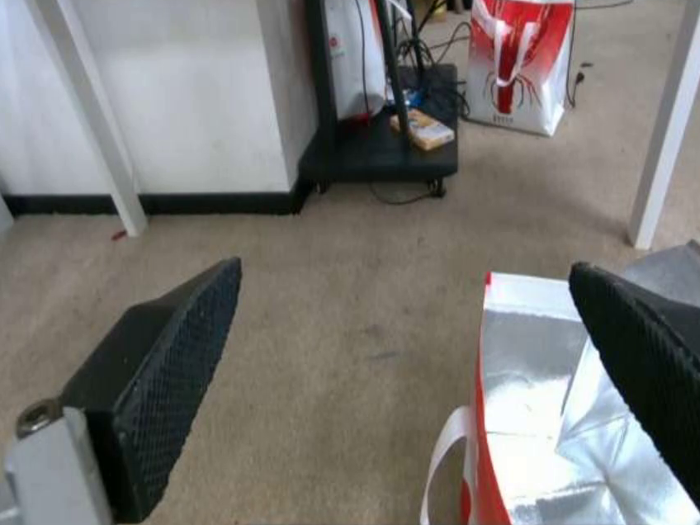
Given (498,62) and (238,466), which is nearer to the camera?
(238,466)

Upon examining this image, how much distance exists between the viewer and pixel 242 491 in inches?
21.37

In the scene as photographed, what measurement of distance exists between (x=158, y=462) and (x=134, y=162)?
1129 mm

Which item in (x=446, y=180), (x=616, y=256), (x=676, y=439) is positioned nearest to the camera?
(x=676, y=439)

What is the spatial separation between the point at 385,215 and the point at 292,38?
1.298ft

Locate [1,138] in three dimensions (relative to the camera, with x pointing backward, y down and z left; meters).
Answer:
(-1.117, -0.255, 0.947)

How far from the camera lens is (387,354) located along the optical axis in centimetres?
67.7

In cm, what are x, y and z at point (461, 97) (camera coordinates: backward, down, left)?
(-125.7, -39.6, -35.6)

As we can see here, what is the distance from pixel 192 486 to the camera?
55.8 centimetres

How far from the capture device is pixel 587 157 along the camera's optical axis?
3.426 feet

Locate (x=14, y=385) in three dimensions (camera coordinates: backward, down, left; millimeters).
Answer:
(-754, 168, 612)

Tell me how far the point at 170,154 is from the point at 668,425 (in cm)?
109.9

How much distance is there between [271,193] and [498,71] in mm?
698

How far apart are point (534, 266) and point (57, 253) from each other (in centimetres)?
115.3

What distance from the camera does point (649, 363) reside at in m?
0.085

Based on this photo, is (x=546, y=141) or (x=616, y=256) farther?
(x=546, y=141)

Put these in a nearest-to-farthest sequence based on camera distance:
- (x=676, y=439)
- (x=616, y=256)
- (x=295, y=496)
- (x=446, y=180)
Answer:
1. (x=676, y=439)
2. (x=295, y=496)
3. (x=616, y=256)
4. (x=446, y=180)

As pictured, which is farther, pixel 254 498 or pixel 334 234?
pixel 334 234

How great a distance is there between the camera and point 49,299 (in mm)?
926

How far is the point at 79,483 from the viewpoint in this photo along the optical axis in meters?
0.063

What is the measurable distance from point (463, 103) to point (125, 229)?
3.388 feet

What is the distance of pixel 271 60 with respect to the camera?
876 millimetres

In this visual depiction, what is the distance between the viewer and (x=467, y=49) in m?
1.734
